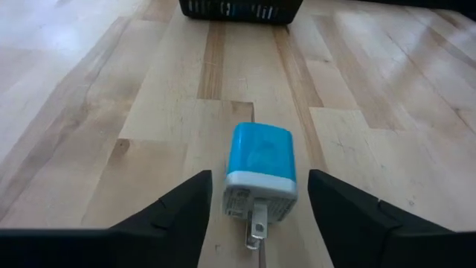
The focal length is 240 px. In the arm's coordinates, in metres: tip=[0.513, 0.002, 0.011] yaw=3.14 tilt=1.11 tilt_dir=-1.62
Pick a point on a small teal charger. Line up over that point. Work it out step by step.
Small teal charger: at (259, 179)
Going straight down, the gripper lands at: (262, 178)
Error right in the picture ≈ -0.003 m
Error up in the picture ≈ -0.005 m
Picture right, in the arm's axes = (cos(yaw), sin(yaw)) = (cos(3.14), sin(3.14)) = (-1.000, 0.002)
Picture up, in the arm's axes = (-sin(yaw), cos(yaw)) = (-0.002, -1.000)
Move = error right * picture right + error up * picture up = -0.003 * (-1.000, 0.002) + (-0.005) * (-0.002, -1.000) = (0.003, 0.005) m
New position = tip + move = (0.513, 0.002) + (0.003, 0.005) = (0.516, 0.007) m
Distance to move = sqrt(0.003^2 + 0.005^2) = 0.006 m
Lined up to begin with (within 0.02 m)? 0.006 < 0.02, so yes
